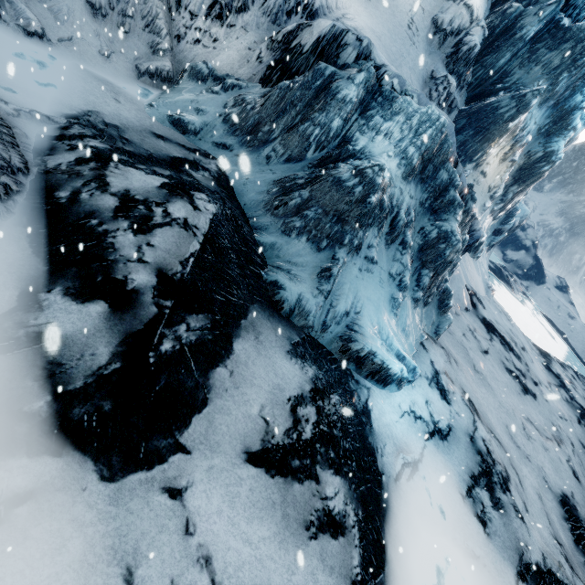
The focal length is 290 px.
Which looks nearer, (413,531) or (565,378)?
(413,531)

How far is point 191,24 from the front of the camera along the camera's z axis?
1008cm

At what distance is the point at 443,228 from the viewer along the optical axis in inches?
408

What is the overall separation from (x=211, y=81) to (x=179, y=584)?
507 inches

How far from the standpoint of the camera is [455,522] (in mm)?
7102

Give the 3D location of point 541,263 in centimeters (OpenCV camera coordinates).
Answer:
(3973, -459, 4666)

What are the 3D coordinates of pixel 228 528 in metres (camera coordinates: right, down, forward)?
(-0.85, 3.15, 3.90)

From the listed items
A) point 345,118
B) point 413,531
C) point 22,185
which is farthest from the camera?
point 345,118

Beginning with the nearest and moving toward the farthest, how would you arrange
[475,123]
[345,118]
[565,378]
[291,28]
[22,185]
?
[22,185]
[345,118]
[291,28]
[475,123]
[565,378]

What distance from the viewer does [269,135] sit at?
943 centimetres

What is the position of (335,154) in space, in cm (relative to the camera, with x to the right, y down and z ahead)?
(134, -432, 920)

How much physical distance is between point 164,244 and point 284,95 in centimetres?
712

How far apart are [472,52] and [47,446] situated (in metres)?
25.2

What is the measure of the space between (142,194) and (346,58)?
8365 millimetres

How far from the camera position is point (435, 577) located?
6027 mm

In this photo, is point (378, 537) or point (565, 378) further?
point (565, 378)

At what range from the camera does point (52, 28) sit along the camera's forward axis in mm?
7945

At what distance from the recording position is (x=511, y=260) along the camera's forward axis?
47.0 metres

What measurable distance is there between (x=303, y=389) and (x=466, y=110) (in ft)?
74.4

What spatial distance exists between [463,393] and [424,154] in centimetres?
841

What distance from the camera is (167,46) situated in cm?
970

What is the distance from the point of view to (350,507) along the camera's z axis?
16.4 feet

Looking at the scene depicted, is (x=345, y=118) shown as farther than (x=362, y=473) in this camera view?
Yes
